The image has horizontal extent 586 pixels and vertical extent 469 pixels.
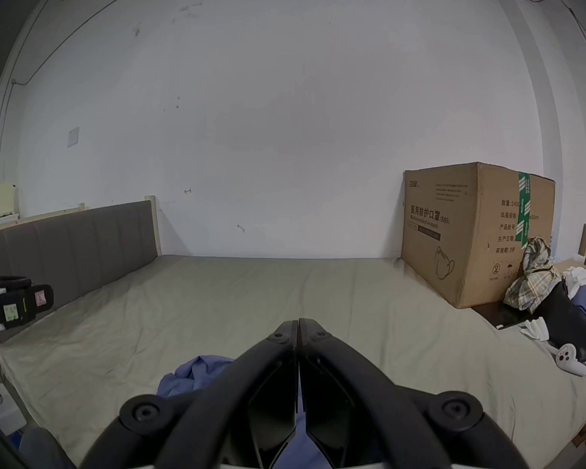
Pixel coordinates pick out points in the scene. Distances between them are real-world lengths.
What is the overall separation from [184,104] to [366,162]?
1140 millimetres

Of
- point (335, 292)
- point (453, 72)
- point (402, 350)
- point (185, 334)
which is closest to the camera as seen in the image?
point (402, 350)

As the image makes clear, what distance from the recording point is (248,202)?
1187mm

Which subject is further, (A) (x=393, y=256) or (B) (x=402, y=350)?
(A) (x=393, y=256)

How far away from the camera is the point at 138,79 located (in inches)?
41.10

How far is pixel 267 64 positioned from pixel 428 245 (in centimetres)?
127.9

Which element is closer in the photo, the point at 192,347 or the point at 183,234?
the point at 192,347

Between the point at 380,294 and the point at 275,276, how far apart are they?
456 mm

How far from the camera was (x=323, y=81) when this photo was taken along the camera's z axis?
3.293 ft

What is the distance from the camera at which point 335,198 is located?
45.11 inches

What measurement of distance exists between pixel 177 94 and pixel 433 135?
157.8 cm

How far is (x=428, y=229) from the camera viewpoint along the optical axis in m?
0.838

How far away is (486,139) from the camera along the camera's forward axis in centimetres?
95.5

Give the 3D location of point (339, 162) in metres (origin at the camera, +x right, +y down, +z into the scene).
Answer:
(0.247, -0.380, 1.104)

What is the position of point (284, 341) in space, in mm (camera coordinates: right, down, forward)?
(-4, 45, 85)

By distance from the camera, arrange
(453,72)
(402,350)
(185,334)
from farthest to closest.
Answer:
(453,72), (185,334), (402,350)

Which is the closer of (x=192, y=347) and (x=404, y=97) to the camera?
(x=192, y=347)

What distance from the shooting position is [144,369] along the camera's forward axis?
37.1cm

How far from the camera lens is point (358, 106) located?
40.19 inches

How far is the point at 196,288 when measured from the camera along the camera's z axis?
82.6 centimetres

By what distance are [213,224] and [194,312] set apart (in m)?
0.674

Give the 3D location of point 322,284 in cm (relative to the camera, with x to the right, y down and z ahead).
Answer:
(11.6, 20.2, 86.3)

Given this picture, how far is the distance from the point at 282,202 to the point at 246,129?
456mm
